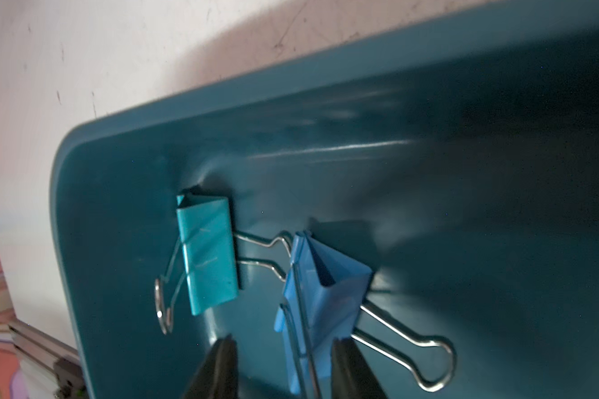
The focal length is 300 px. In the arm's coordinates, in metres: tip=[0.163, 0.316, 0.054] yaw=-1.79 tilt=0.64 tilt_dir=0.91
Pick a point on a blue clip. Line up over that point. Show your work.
Blue clip: at (203, 212)
Where the gripper would land: (326, 318)
Error right in the image: about -0.071 m
Error up in the image: about 0.025 m
Image right, in the arm's axes = (cos(yaw), sin(yaw)) = (cos(-1.79), sin(-1.79)) = (-0.217, -0.976)
Image up, in the arm's axes = (-sin(yaw), cos(yaw)) = (0.976, -0.217)
Move = error right * image right + error up * image up = -0.071 * (-0.217, -0.976) + 0.025 * (0.976, -0.217) = (0.040, 0.064) m
Goal = tip + move = (0.163, 0.316) + (0.040, 0.064) = (0.203, 0.380) m
Length of the move = sqrt(0.040^2 + 0.064^2) = 0.075 m
Lined up already (within 0.02 m)? 0.075 >= 0.02, so no
